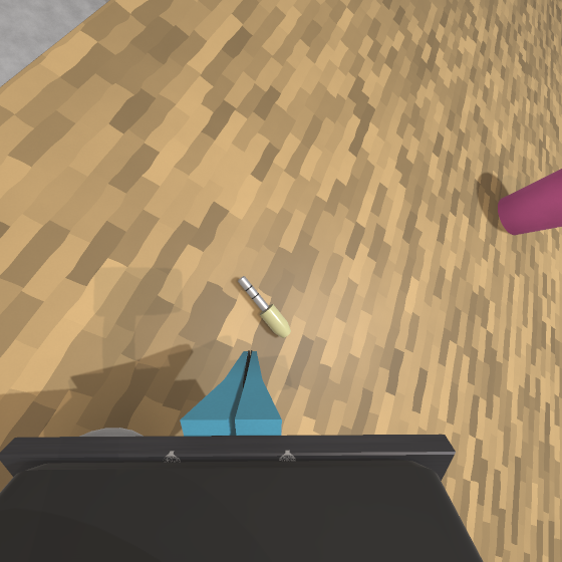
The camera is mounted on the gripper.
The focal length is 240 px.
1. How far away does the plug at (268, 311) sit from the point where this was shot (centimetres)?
Roughly 17.3 cm
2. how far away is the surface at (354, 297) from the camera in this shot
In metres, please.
Roughly 0.222 m
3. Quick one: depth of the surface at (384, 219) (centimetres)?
Roughly 25.6 cm
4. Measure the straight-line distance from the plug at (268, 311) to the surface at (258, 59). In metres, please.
Roughly 0.235 m
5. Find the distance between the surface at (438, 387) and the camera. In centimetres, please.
Roughly 24.4 cm
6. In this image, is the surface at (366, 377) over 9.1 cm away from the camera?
Yes
